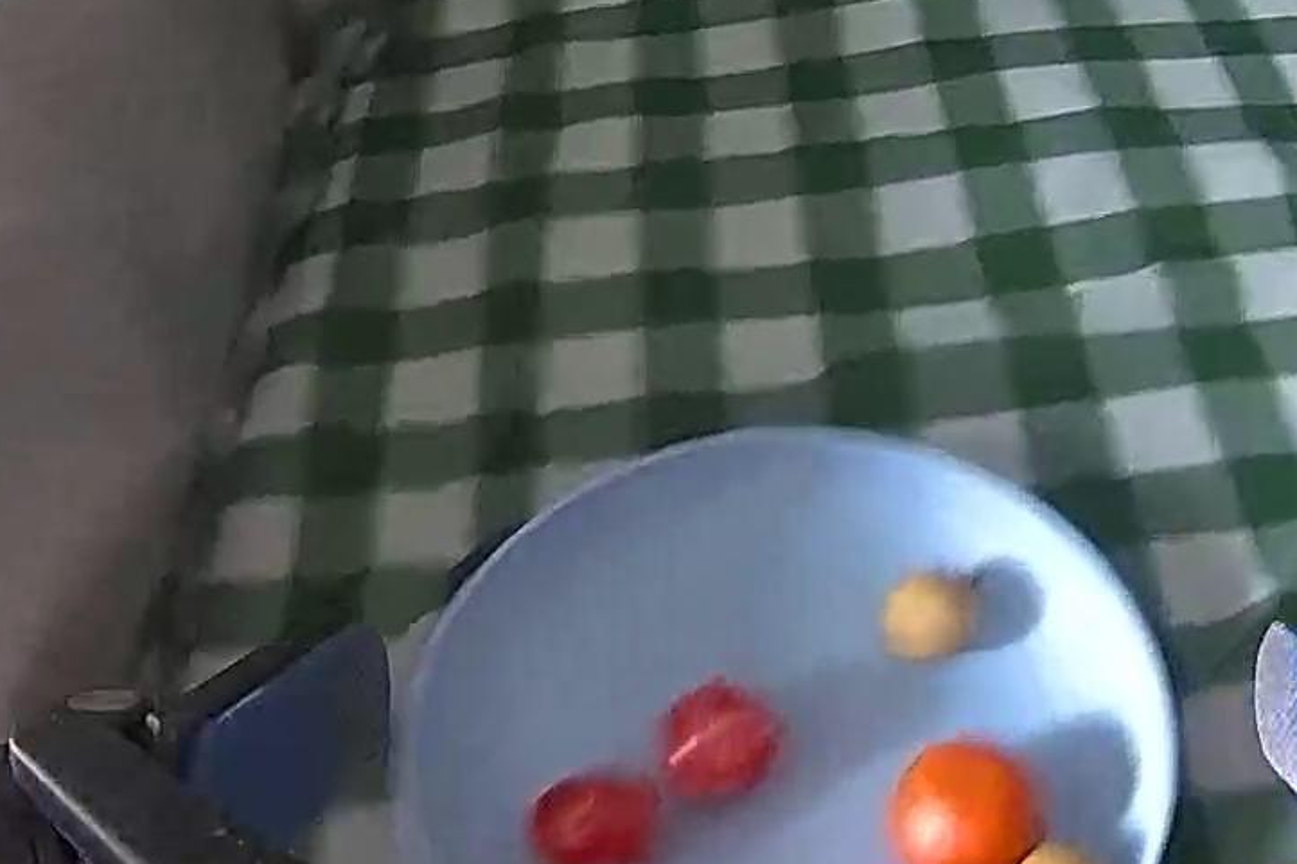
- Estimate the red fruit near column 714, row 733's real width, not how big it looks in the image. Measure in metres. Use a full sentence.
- The physical width of the red fruit near column 714, row 733 comes out to 0.031 m.
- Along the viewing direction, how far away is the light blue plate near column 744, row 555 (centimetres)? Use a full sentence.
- From the lens, the light blue plate near column 744, row 555 is about 37.8 cm away.
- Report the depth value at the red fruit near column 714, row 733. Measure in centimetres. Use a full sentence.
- Relative to the camera, the red fruit near column 714, row 733 sits at a depth of 32.1 cm.
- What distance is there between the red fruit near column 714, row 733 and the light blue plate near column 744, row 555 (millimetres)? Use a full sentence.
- The 3D distance between the red fruit near column 714, row 733 and the light blue plate near column 744, row 555 comes to 67 mm.
